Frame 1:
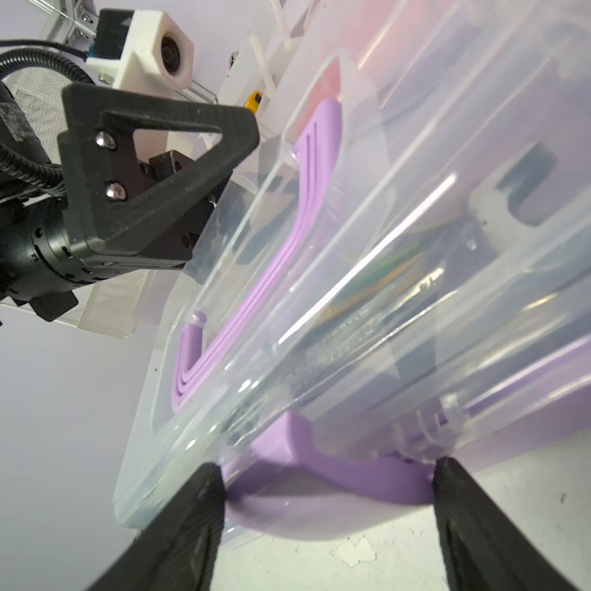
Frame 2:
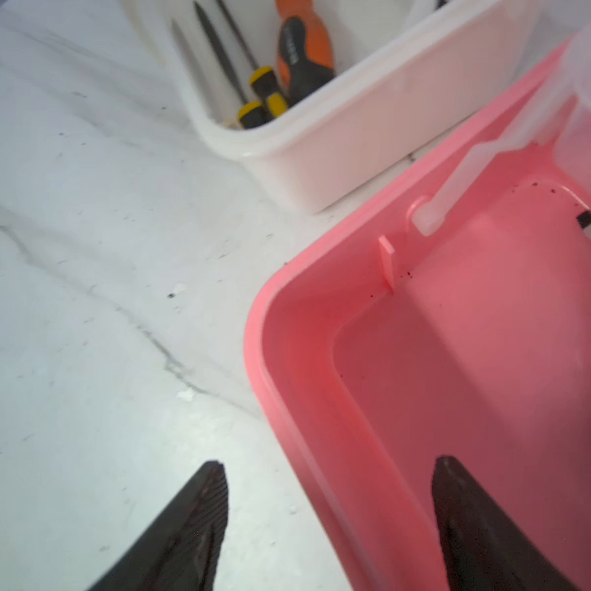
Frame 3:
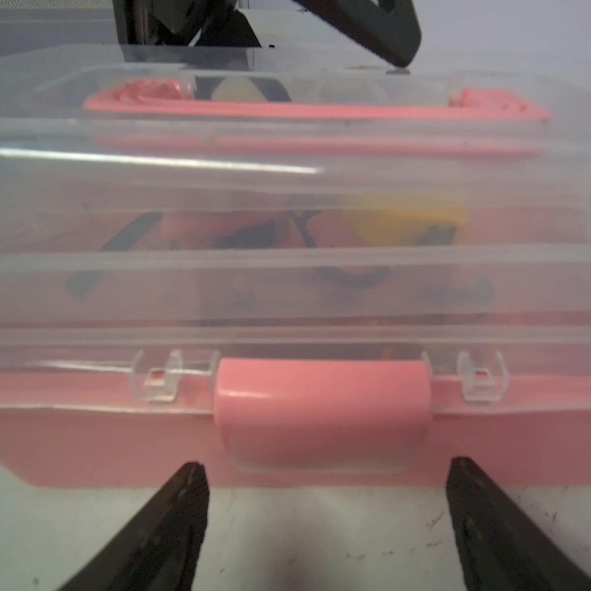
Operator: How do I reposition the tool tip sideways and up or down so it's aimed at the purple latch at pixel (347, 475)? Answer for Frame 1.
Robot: Right: 0.5 centimetres and up: 1.4 centimetres.
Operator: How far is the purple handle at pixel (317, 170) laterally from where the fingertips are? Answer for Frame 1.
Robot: Left: 0.3 centimetres.
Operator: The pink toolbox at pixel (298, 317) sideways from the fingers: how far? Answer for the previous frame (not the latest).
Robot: Left: 1.2 centimetres.
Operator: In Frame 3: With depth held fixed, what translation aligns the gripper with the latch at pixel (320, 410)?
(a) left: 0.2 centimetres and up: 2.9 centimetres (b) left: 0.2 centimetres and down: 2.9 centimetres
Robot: a
